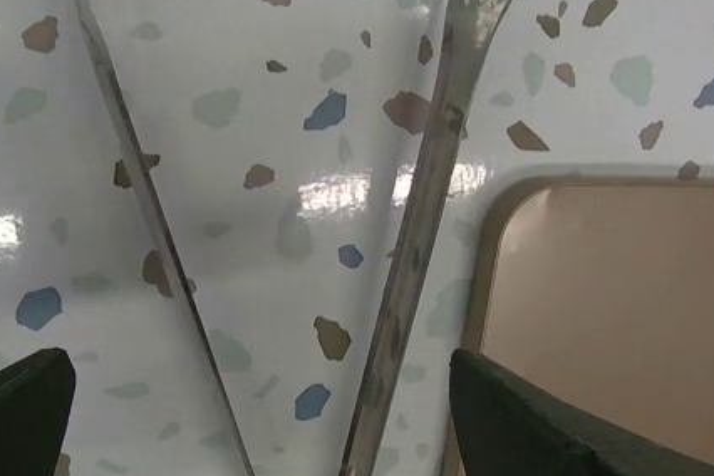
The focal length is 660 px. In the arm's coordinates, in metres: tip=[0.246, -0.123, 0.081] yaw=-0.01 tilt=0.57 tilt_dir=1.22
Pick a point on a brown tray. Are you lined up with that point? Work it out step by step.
Brown tray: at (654, 302)
Going straight down, the gripper lands at: (221, 265)
Gap right in the image: about 0.171 m
Gap up in the image: about -0.027 m
Image right, in the arm's axes = (cos(yaw), sin(yaw)) = (cos(-0.01), sin(-0.01)) = (1.000, -0.010)
Image up, in the arm's axes = (-sin(yaw), cos(yaw)) = (0.010, 1.000)
Move = gap right * image right + gap up * image up = 0.171 * (1.000, -0.010) + (-0.027) * (0.010, 1.000) = (0.171, -0.029) m
Target = tip + move = (0.246, -0.123) + (0.171, -0.029) = (0.417, -0.152) m
Distance to move = sqrt(0.171^2 + (-0.029)^2) = 0.173 m
Lined up (within 0.02 m)? 0.173 >= 0.02, so no
